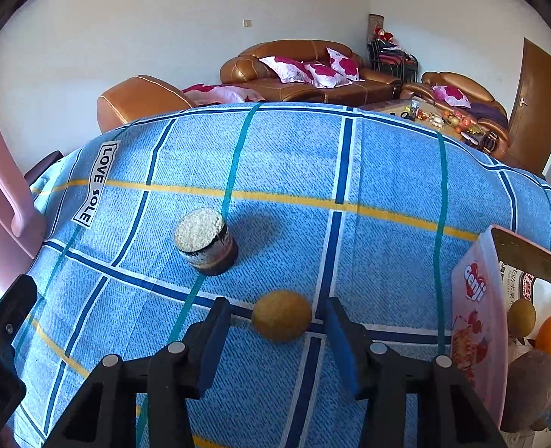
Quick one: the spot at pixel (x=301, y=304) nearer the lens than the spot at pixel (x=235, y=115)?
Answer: Yes
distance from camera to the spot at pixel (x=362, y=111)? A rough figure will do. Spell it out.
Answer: Seventeen centimetres
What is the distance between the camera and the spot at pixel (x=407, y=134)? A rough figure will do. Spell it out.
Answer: Fifteen centimetres
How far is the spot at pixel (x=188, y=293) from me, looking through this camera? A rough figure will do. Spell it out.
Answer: Thirteen centimetres
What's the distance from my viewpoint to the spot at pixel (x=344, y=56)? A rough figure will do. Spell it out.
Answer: Two hundred twenty-two centimetres
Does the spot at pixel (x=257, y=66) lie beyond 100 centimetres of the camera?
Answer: Yes
